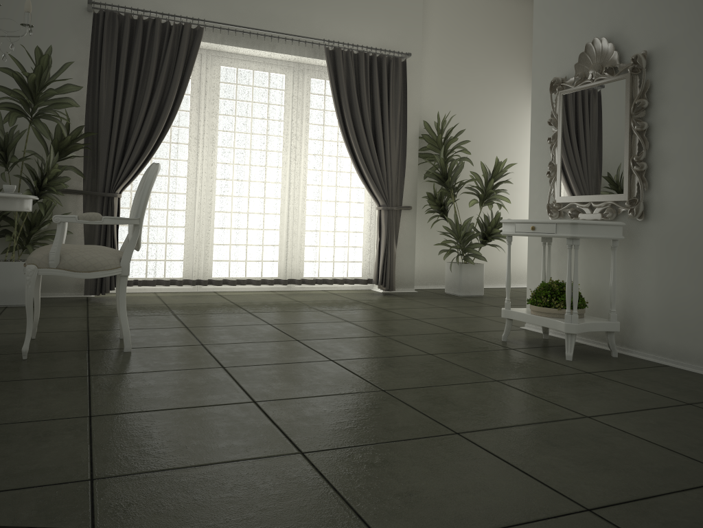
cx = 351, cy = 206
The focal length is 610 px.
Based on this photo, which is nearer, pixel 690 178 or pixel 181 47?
pixel 690 178

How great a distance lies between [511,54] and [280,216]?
12.7 ft

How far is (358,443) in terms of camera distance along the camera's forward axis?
2.03m

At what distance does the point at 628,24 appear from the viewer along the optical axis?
3.82 m

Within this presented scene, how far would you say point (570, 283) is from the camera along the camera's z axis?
3.50 meters

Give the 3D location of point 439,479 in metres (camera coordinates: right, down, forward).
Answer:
(0.26, 0.79, 1.76)

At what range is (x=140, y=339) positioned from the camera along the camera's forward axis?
3646mm

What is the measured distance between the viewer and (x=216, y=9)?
6.07 m

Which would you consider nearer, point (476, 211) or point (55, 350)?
point (55, 350)

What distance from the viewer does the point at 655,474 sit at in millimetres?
1855

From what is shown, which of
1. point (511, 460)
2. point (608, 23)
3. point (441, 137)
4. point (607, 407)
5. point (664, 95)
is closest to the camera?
point (511, 460)

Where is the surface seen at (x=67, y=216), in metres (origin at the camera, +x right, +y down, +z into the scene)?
(-1.47, 0.05, 3.13)

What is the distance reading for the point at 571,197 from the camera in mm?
4108

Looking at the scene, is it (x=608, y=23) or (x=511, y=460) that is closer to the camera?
(x=511, y=460)

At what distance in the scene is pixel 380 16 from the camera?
6.82 meters

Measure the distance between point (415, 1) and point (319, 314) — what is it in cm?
398

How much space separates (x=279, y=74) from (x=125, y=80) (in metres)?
1.51

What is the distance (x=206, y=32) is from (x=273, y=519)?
17.2ft

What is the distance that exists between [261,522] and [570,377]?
6.77 ft

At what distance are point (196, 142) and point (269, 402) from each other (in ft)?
12.9

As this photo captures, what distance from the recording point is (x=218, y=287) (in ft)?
20.6

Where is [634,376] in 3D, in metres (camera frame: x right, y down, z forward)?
(1.46, 0.88, 3.13)

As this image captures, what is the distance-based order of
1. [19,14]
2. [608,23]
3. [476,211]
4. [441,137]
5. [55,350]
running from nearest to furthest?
1. [55,350]
2. [608,23]
3. [19,14]
4. [441,137]
5. [476,211]
